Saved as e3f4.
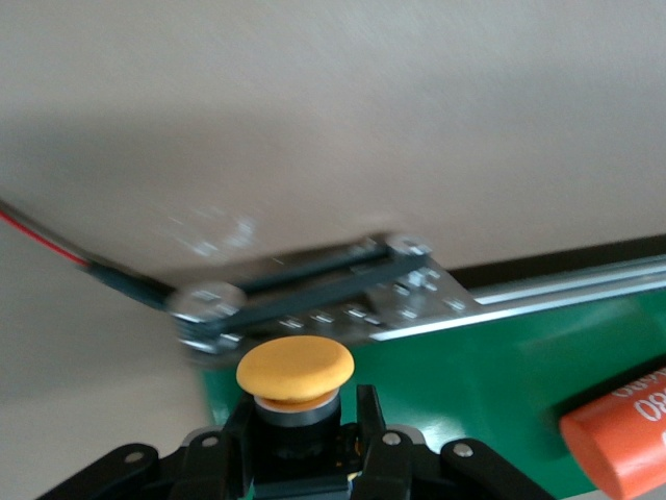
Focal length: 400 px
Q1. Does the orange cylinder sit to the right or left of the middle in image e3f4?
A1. right

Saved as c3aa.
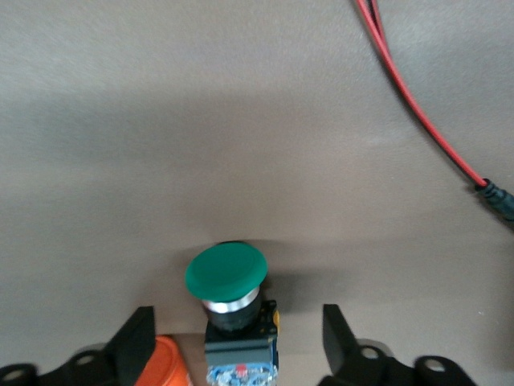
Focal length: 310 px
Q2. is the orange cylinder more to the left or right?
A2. left

